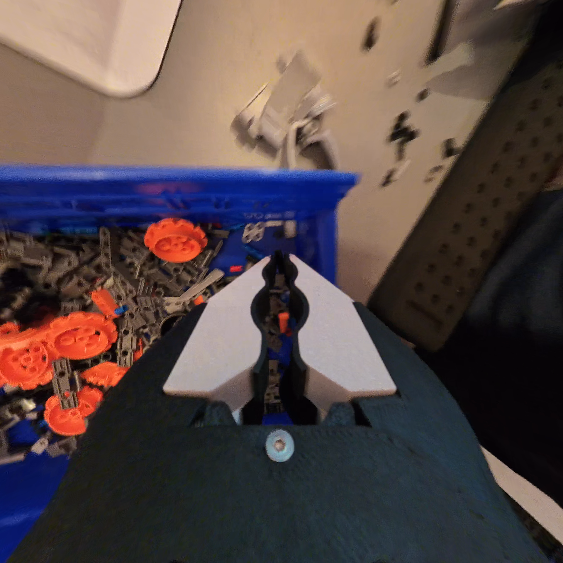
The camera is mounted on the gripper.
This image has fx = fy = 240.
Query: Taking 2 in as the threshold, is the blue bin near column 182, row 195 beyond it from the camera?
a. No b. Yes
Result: b
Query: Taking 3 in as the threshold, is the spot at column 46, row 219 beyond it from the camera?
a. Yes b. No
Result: a
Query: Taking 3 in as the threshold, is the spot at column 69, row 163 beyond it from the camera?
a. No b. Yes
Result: b
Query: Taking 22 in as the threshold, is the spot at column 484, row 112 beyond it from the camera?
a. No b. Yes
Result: a
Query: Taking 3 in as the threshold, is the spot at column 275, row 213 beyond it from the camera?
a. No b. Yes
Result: b
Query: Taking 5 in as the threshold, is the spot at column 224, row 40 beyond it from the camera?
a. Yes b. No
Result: a
